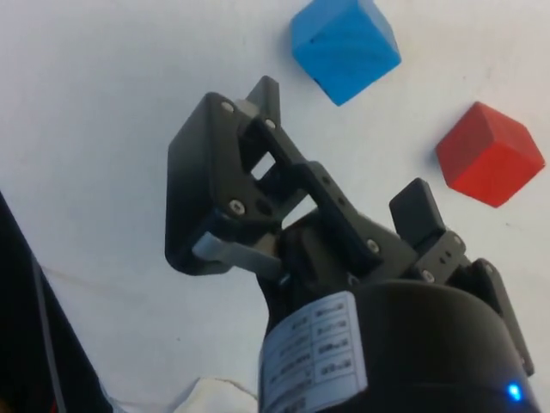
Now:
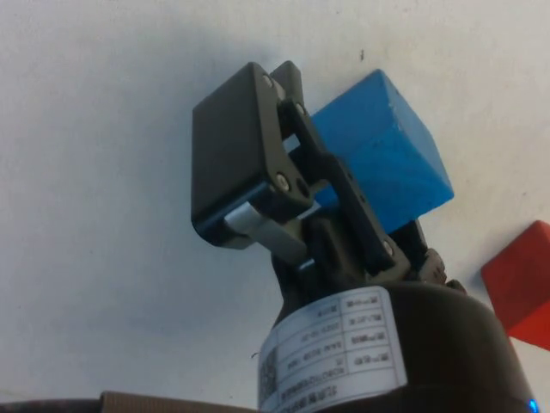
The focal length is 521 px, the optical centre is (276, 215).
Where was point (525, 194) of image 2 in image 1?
[465, 78]
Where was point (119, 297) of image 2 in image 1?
[150, 179]
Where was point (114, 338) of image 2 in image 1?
[146, 219]
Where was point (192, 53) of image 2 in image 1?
out of view
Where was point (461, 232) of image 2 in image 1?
[419, 114]
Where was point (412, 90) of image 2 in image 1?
out of view
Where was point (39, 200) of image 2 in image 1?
[91, 90]
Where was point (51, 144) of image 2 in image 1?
[102, 40]
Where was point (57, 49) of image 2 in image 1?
out of view
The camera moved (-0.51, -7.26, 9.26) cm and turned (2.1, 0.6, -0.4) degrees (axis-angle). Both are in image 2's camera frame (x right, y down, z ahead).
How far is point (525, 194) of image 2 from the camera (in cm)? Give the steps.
Same point in image 1: (465, 78)
Lens distortion: small
With the camera's turn undone = (465, 78) rotated by (-2.1, -0.6, 0.4) degrees = (458, 100)
Parallax in y = 100 - 194 = -94 px
Pixels from centre = 100 - 215 = -115 px
Depth = (focal length × move down - pixels from centre × move ahead) / parallax = (521 × (-7.26) - (-115) × 9.26) / (-94) = (-3782.46 - (-1064.9)) / (-94) = -2717.56 / (-94) = 28.9 cm
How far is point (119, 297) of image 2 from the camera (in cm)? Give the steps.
Same point in image 1: (150, 179)
Lens distortion: small
With the camera's turn undone = (150, 179) rotated by (-2.1, -0.6, 0.4) degrees = (145, 197)
Parallax in y = 197 - 297 = -100 px
Pixels from centre = 197 - 215 = -18 px
Depth = (focal length × move down - pixels from centre × move ahead) / parallax = (521 × (-7.26) - (-18) × 9.26) / (-100) = (-3782.46 - (-166.68)) / (-100) = -3615.78 / (-100) = 36.2 cm
